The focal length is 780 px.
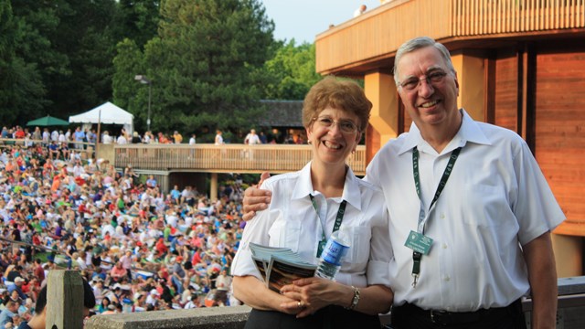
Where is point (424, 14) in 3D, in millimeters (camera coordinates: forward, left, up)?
(15523, -2638, 3003)

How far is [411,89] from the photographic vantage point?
3.20m

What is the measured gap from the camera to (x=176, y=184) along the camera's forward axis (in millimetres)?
39844

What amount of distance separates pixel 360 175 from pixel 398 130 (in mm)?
13798

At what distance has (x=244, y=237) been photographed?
320cm

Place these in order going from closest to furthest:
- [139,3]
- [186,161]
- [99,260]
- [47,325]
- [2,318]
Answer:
[47,325] < [2,318] < [99,260] < [186,161] < [139,3]

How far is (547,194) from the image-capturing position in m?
3.12

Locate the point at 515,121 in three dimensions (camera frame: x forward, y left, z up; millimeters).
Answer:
(15211, -4374, 850)

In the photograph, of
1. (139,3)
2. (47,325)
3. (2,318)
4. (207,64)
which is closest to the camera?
(47,325)

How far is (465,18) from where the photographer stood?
47.9ft

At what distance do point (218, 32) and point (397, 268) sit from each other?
45162 millimetres

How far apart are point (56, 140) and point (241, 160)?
28.7ft

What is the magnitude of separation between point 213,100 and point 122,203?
65.6 feet

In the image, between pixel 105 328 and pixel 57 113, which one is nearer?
pixel 105 328

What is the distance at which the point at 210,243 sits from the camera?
22.1 metres

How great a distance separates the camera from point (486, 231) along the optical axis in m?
3.04

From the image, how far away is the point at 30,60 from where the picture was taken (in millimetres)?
48500

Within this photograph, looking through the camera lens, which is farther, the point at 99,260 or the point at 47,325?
the point at 99,260

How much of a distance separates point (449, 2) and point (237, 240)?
449 inches

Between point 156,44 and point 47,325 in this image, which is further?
point 156,44

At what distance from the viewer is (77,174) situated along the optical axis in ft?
97.0

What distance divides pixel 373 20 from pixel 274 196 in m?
15.0

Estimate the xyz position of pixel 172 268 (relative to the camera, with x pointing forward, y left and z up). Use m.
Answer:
(18.77, 2.90, -2.51)
